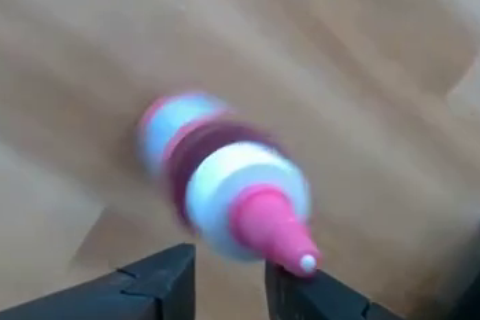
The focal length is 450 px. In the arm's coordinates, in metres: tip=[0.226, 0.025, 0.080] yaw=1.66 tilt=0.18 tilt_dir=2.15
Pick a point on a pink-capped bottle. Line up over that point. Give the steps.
Pink-capped bottle: at (220, 187)
Where the gripper would land: (237, 262)
Gap right in the image ~ -0.004 m
Gap up in the image ~ 0.019 m
Image right, in the arm's axes = (cos(yaw), sin(yaw)) = (cos(1.66), sin(1.66)) = (-0.089, 0.996)
Image up, in the arm's axes = (-sin(yaw), cos(yaw)) = (-0.996, -0.089)
Move = gap right * image right + gap up * image up = -0.004 * (-0.089, 0.996) + 0.019 * (-0.996, -0.089) = (-0.019, -0.006) m
Goal = tip + move = (0.226, 0.025) + (-0.019, -0.006) = (0.207, 0.019) m
Length of the move = sqrt((-0.019)**2 + (-0.006)**2) = 0.01992 m
Lined up before the move (within 0.02 m)? 0.01992 < 0.02, so yes
